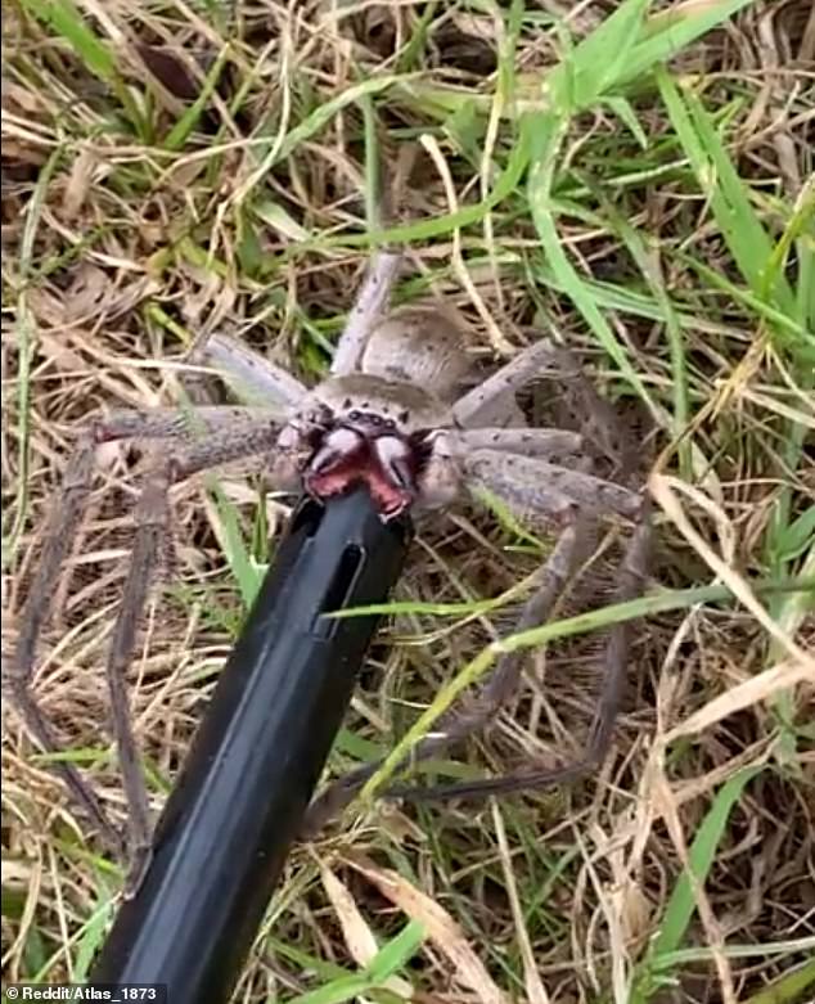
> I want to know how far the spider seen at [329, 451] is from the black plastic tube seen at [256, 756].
29 mm
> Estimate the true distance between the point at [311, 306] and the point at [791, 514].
54 mm
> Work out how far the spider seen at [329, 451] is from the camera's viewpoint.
240 mm
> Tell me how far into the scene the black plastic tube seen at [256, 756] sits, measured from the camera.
230 mm
